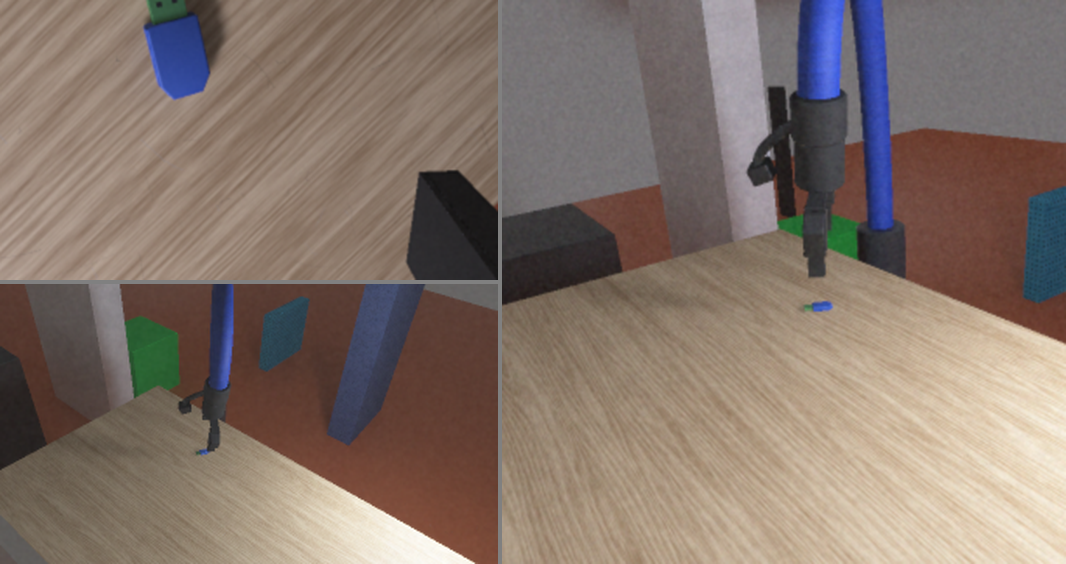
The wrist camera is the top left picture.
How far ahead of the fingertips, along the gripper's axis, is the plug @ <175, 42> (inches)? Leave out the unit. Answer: 3.7
